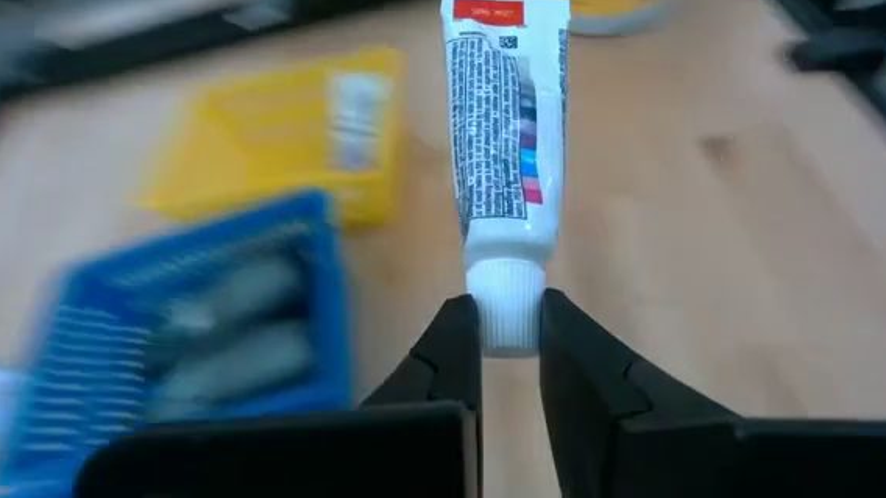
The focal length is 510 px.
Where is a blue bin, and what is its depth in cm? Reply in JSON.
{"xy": [86, 395], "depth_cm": 24.7}
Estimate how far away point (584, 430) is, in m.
0.068
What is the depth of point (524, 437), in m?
0.220
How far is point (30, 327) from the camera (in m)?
0.328
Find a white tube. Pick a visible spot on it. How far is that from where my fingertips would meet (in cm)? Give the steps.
Where the fingertips would meet: at (509, 310), depth ≈ 11.0 cm
White tube: at (506, 30), depth ≈ 13.3 cm
Forward = object depth - fingertip depth = 13.3 - 11.0 = 2.3 cm
Right of the fingertips ≈ 0.1 cm
Down from the fingertips ≈ -7.0 cm
Distance = √(forward² + right² + down²) = √(2.3² + 0.1² + (-7.0)²) = 7.4 cm
